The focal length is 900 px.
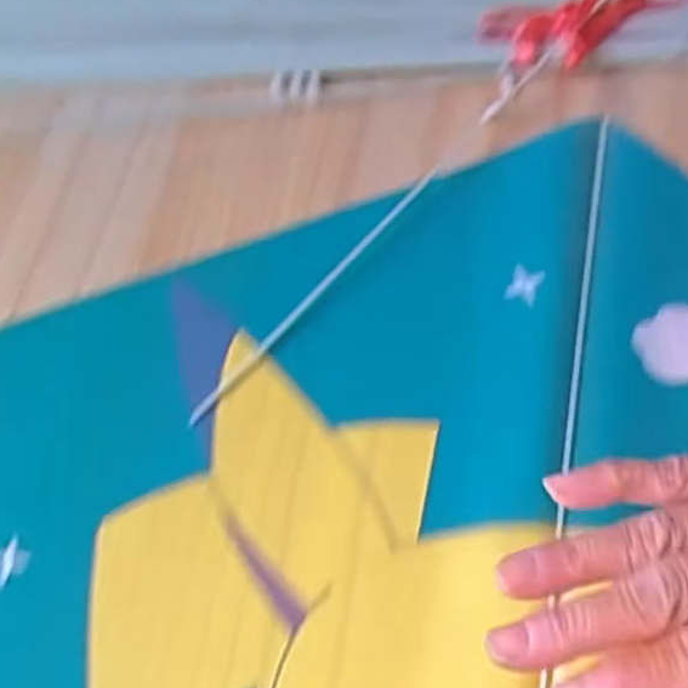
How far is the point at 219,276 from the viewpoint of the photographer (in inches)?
15.03

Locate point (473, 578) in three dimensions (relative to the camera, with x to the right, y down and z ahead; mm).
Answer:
(48, 84, 324)

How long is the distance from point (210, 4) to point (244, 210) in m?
0.10

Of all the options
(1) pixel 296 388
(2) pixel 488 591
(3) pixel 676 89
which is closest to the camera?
(2) pixel 488 591

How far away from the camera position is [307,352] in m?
0.37

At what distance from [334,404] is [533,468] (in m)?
0.08

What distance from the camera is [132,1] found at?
0.44m

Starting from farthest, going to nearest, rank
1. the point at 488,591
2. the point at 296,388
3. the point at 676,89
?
the point at 676,89 > the point at 296,388 > the point at 488,591

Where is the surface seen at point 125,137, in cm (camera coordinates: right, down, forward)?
(-9.3, -9.1, 41.3)

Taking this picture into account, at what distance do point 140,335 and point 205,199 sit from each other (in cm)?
7.5

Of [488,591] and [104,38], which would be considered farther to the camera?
[104,38]

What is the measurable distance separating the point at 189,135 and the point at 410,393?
0.517 feet

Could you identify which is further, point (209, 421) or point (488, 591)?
point (209, 421)

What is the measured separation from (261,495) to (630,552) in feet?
0.46

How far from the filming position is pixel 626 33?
16.10 inches

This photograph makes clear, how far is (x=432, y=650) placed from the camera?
318 millimetres

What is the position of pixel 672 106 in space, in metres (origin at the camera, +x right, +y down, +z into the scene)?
(0.158, -0.114, 0.412)

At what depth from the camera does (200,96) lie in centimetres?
42.6

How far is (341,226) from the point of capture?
385mm

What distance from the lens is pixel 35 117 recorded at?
0.41 m

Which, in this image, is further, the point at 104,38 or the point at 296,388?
the point at 104,38

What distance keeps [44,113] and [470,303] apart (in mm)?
205

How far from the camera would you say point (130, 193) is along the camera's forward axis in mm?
415
